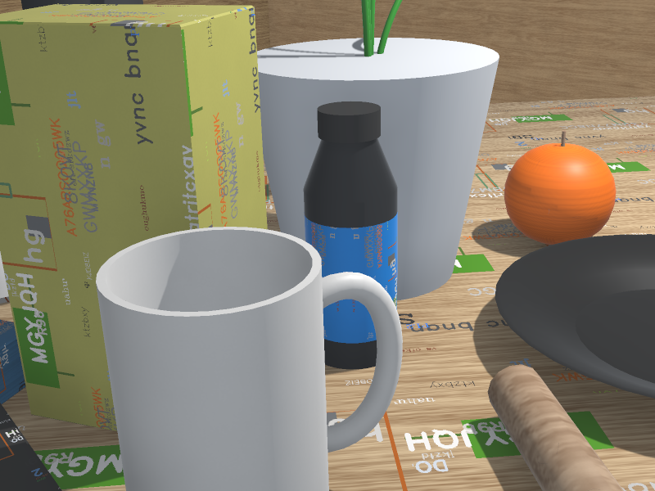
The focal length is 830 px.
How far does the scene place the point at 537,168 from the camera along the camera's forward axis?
1.750 feet

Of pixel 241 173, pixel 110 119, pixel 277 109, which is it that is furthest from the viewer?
pixel 277 109

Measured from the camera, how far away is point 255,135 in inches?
14.07

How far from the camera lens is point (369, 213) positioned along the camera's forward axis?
388mm

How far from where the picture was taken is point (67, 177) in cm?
32.9

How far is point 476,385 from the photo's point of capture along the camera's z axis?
0.40 metres

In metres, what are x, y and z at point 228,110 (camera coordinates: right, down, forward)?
(-0.040, -0.054, 0.330)

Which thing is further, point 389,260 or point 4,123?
point 389,260

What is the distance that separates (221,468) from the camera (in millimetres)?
259

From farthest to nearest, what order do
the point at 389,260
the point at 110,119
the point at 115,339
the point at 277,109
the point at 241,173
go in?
the point at 277,109
the point at 389,260
the point at 241,173
the point at 110,119
the point at 115,339

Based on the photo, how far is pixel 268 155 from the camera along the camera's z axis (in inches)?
18.89

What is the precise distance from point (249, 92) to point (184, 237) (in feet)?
0.26

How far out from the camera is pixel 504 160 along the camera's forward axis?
75.2cm

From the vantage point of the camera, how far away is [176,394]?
250 millimetres

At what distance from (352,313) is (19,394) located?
167mm

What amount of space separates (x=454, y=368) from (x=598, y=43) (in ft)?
8.04

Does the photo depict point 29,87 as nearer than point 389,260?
Yes

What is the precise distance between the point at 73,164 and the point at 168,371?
117 millimetres

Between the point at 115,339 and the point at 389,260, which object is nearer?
the point at 115,339

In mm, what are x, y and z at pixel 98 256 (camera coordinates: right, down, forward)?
(-93, 5, 339)

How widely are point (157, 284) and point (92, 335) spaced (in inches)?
2.80

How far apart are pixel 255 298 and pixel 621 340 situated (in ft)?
0.71

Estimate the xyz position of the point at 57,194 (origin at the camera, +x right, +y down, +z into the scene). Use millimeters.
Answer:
(-109, -21, 334)
